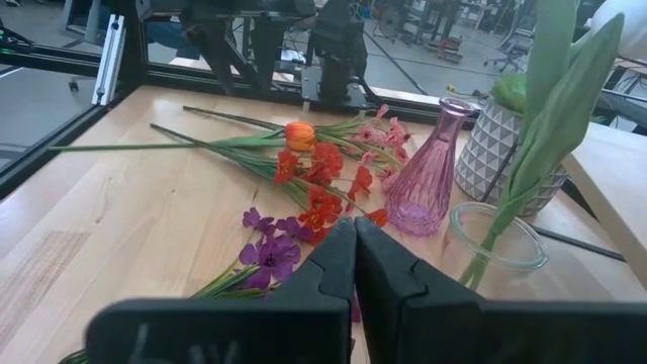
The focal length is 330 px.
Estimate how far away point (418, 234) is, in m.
0.365
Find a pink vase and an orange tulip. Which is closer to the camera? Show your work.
Pink vase: pixel (421, 188), depth ≈ 35.8 cm
Orange tulip: pixel (299, 131), depth ≈ 45.9 cm
Compare the depths: 35.8 < 45.9
Closer to the camera: pink vase
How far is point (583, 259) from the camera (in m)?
0.380
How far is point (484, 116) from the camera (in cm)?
42.6
